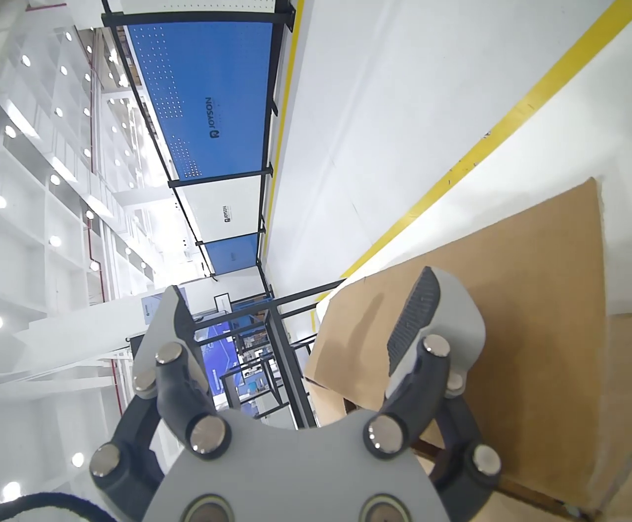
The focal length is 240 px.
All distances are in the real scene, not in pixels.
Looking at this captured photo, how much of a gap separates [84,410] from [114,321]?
189.0 centimetres

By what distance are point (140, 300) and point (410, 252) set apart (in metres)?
3.743

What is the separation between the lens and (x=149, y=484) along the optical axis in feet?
0.182

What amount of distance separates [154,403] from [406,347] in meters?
0.084

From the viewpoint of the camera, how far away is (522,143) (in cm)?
16.0

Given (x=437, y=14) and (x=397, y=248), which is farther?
(x=437, y=14)

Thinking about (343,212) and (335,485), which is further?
(343,212)

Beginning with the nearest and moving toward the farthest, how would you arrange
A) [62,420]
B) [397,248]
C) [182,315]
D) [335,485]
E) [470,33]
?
1. [335,485]
2. [182,315]
3. [397,248]
4. [470,33]
5. [62,420]

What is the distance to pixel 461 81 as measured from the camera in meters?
0.753

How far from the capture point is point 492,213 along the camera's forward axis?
192 millimetres

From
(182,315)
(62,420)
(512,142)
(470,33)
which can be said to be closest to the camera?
(182,315)

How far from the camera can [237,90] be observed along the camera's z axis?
6.071ft

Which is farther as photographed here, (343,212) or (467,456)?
(343,212)

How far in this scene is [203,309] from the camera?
12.030 feet

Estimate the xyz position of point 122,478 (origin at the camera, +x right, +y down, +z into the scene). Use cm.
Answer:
(-4.5, 5.3, 5.3)

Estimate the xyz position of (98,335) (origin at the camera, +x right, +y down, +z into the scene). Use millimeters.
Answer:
(-2686, 961, 2913)

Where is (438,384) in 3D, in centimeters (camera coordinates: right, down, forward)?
(3.6, 3.5, 6.6)

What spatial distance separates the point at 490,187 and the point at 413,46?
1064 millimetres

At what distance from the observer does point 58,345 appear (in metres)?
2.746

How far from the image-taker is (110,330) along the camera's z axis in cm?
296.1

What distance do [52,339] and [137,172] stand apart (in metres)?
3.795

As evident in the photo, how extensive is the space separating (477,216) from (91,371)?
17.894 ft

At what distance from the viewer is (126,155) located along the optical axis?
5.028 metres
